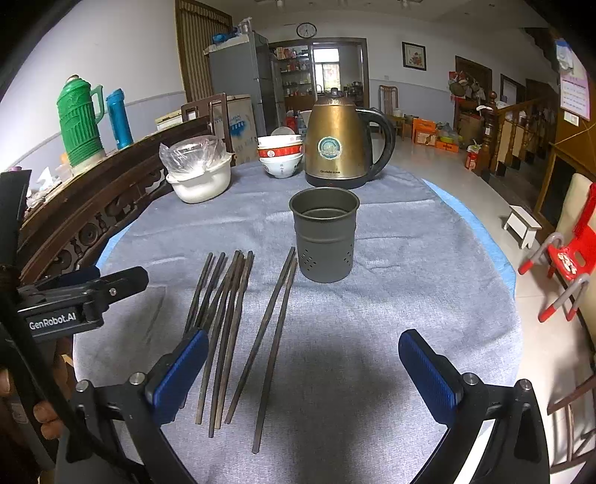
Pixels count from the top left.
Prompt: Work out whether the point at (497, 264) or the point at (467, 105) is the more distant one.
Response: The point at (467, 105)

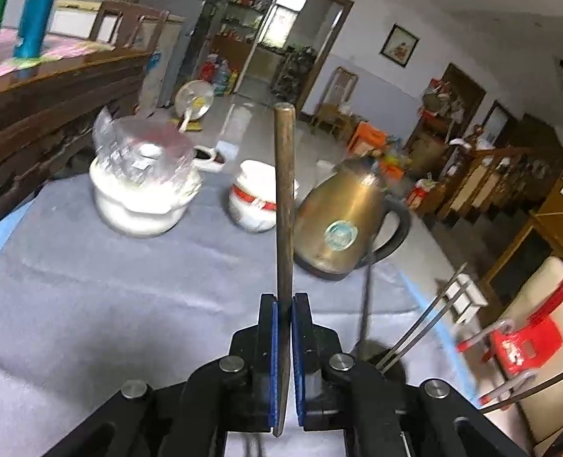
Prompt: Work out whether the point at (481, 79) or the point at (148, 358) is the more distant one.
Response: The point at (481, 79)

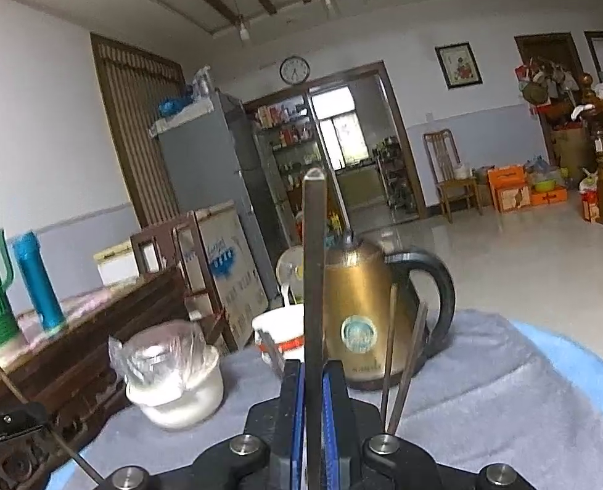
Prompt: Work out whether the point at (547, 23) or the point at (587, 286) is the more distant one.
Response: The point at (547, 23)

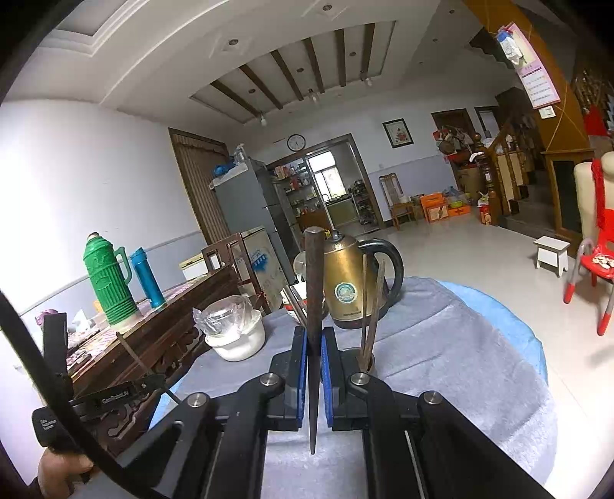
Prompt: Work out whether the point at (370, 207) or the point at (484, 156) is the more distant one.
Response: The point at (370, 207)

